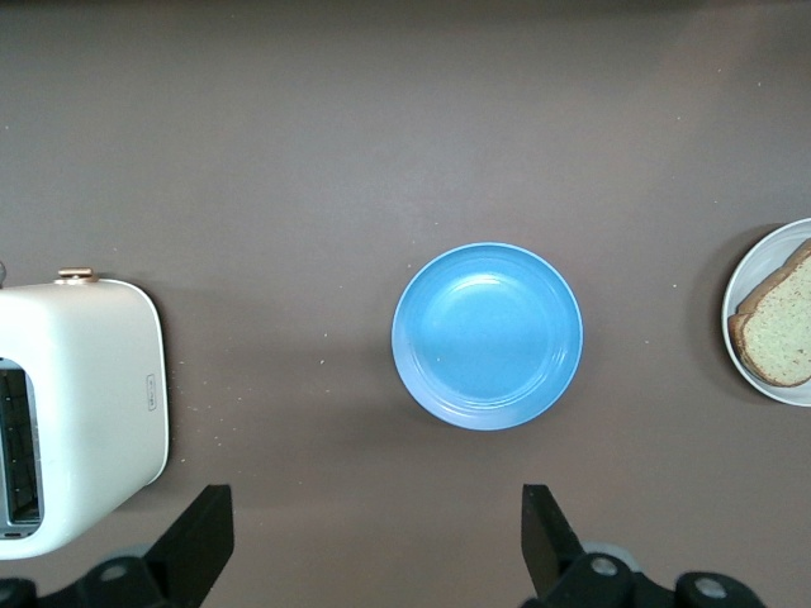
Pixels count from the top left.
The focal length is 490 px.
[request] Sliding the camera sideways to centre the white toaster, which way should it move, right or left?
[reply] left
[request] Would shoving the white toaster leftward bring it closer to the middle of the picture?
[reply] no
